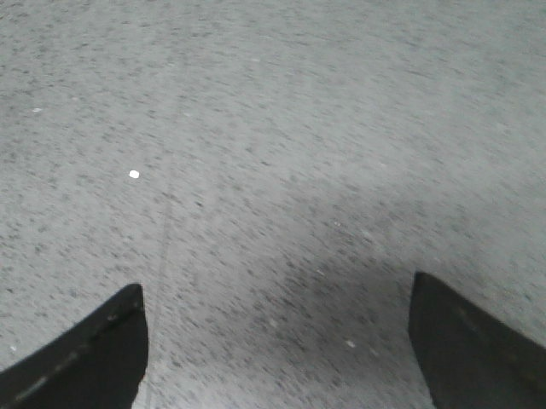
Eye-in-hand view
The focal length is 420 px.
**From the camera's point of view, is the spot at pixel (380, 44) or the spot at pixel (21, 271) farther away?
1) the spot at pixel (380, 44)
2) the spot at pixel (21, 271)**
1) the spot at pixel (380, 44)

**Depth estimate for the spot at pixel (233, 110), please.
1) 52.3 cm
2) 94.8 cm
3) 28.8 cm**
3) 28.8 cm

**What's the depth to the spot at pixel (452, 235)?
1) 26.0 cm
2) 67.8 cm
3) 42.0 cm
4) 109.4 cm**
1) 26.0 cm

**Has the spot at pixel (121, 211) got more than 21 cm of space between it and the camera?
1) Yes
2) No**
1) Yes

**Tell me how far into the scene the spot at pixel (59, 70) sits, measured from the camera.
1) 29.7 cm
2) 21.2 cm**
1) 29.7 cm

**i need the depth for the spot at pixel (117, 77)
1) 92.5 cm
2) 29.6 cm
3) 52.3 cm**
2) 29.6 cm

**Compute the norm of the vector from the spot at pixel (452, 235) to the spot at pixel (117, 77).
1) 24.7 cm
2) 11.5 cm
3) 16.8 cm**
1) 24.7 cm

